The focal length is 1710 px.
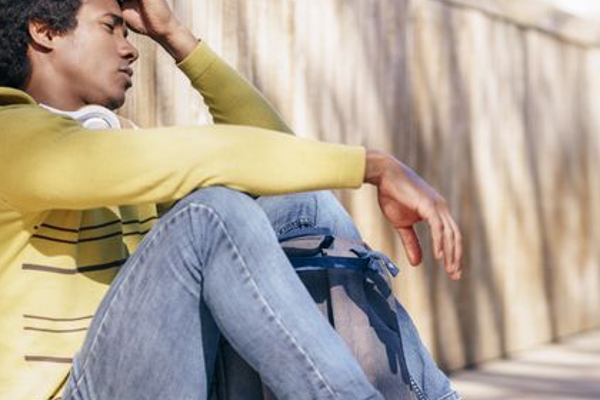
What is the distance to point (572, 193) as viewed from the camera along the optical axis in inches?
333

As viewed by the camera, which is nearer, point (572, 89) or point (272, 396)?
point (272, 396)

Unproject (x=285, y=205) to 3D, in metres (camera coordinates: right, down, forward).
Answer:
(-0.03, 0.01, 3.73)

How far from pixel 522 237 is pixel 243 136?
4561 millimetres

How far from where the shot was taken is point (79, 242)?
357cm

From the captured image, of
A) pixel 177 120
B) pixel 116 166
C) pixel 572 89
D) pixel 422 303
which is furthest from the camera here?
pixel 572 89

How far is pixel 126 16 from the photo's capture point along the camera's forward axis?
13.6ft

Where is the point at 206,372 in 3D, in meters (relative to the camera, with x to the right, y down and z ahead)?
(-0.19, 0.34, 3.39)

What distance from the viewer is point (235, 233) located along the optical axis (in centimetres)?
320

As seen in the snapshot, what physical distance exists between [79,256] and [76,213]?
0.29 feet

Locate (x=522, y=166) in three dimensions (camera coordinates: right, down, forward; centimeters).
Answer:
(100, -15, 772)

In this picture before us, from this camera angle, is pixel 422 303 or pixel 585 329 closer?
pixel 422 303

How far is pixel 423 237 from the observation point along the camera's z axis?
6.61m

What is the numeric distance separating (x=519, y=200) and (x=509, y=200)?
14 cm

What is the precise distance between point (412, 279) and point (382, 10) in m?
1.01

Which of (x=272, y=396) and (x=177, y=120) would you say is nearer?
(x=272, y=396)

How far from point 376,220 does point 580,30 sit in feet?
9.27

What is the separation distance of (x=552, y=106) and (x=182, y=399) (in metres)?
5.08

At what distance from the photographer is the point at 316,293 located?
3.47 m

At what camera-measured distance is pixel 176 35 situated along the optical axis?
423 cm

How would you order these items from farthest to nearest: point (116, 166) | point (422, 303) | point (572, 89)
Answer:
1. point (572, 89)
2. point (422, 303)
3. point (116, 166)

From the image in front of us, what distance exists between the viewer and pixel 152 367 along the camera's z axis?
3288mm

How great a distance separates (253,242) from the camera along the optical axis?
10.5 feet
